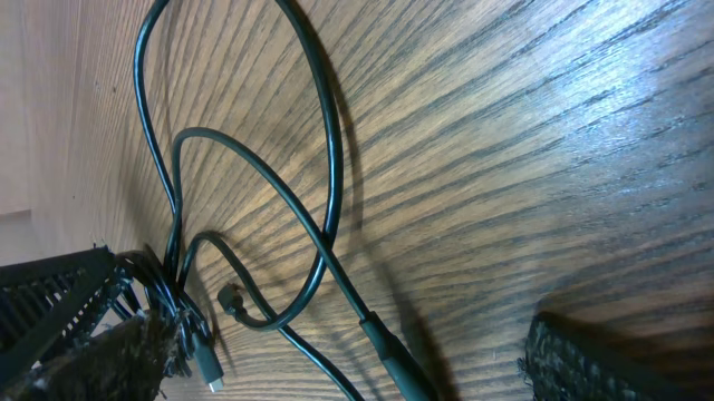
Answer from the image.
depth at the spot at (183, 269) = 25 cm
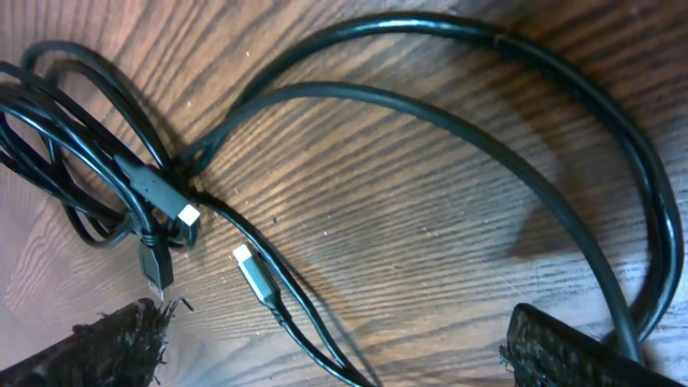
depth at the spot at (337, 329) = 17 cm
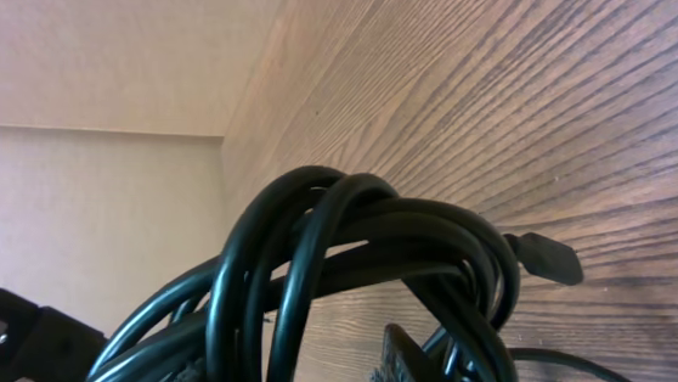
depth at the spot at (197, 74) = 67 cm
